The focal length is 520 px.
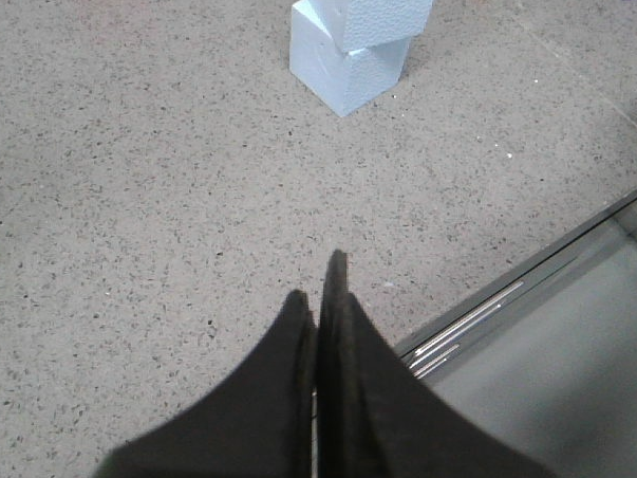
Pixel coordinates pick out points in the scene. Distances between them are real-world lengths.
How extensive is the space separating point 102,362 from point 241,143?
16.0cm

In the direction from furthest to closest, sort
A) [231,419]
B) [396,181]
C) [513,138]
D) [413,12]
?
[513,138]
[396,181]
[413,12]
[231,419]

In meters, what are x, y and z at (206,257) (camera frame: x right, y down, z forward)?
(-0.066, 0.011, 0.309)

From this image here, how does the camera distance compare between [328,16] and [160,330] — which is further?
[328,16]

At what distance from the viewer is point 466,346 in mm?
296

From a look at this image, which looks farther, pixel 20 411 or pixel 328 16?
pixel 328 16

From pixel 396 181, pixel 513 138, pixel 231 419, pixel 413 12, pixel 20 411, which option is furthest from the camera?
pixel 513 138

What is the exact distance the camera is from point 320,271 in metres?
0.310

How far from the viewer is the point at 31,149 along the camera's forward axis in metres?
0.336

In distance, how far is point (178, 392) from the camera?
0.893 ft

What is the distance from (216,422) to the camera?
0.065 m

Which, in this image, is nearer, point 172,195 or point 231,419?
point 231,419

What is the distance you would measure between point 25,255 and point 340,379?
0.911 ft

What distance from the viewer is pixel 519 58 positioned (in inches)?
16.29

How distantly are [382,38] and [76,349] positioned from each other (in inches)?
9.89

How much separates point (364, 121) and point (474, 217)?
10.4 centimetres

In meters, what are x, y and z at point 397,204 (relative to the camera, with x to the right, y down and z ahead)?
(0.052, -0.022, 0.337)

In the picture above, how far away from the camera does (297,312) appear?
0.349 feet

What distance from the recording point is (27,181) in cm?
32.4

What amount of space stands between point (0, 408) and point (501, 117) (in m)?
0.359

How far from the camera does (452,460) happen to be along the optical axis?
0.193 ft

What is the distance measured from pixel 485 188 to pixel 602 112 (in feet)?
0.422

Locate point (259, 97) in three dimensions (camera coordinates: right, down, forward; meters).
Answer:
(-0.043, -0.102, 0.372)
